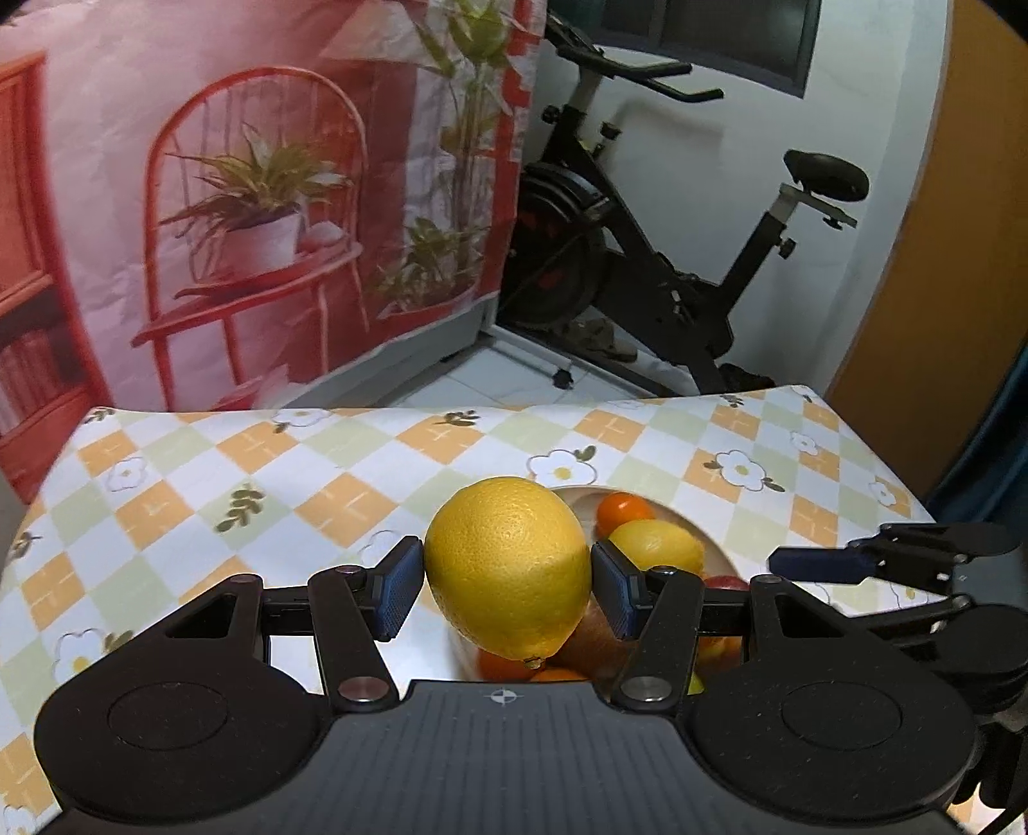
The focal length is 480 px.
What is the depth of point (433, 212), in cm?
95.4
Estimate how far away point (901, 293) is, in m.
0.594
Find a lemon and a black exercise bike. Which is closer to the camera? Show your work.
Lemon: at (508, 575), depth ≈ 12.9 cm
Black exercise bike: at (562, 268), depth ≈ 128.8 cm
Compare the depths: 12.9 < 128.8
Closer to the camera: lemon
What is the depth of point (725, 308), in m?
1.093
